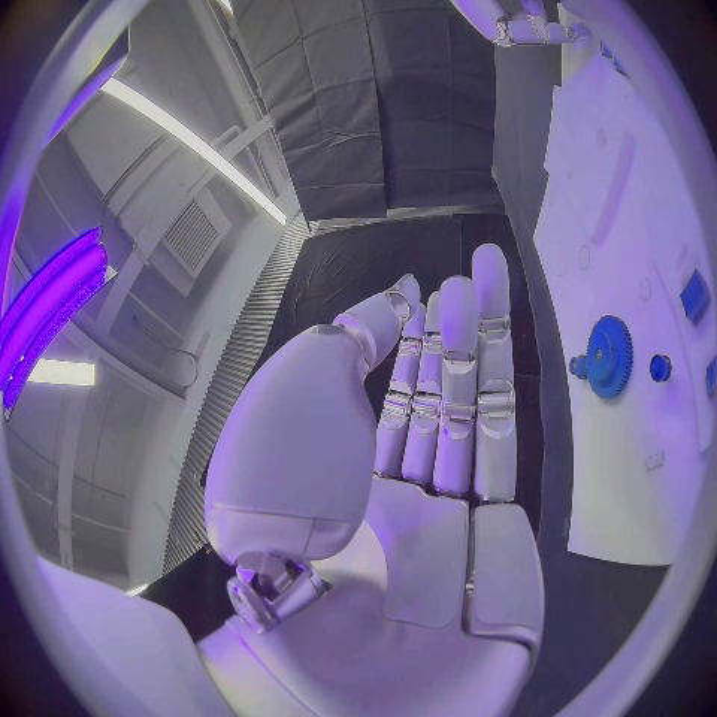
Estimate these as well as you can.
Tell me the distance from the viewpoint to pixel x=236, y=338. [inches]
51.2 in.

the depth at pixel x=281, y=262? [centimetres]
Maybe 148.9 cm.

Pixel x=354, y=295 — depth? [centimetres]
The depth is 102.2 cm.

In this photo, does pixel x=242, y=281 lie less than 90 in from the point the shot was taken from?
yes

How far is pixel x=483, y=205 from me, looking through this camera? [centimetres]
Approximately 96.0 cm.

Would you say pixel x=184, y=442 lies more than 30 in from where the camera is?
yes

